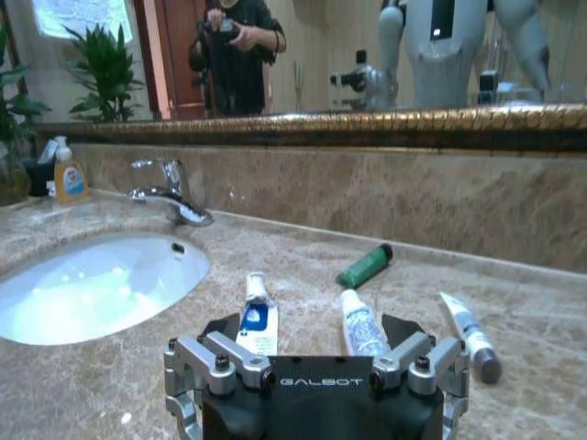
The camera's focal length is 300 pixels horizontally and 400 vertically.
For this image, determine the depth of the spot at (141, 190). about 66.3 cm
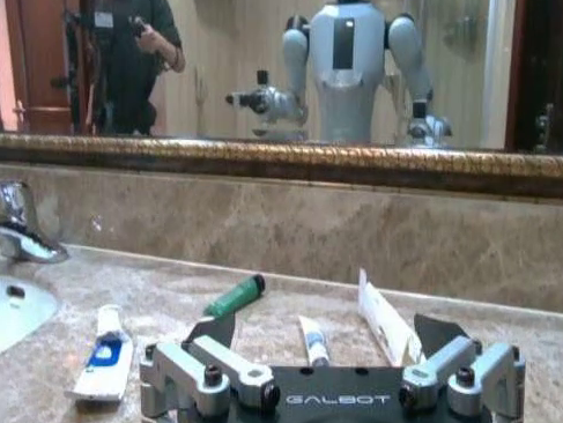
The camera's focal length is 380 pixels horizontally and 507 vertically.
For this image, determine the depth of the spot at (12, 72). about 248.8 cm
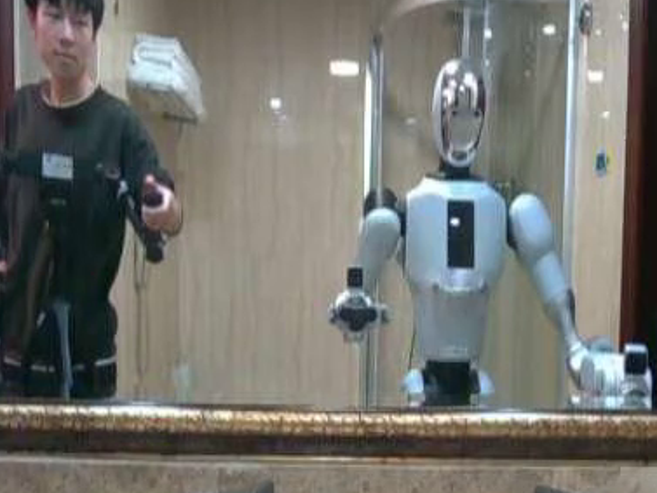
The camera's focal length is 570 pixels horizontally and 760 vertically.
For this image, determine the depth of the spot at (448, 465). about 70.7 cm
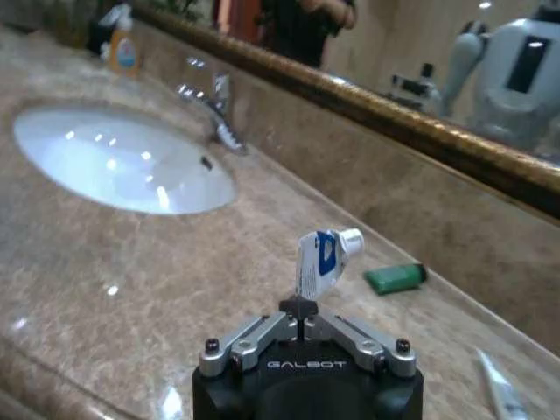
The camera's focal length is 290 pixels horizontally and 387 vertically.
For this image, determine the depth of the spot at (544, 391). about 32.0 cm
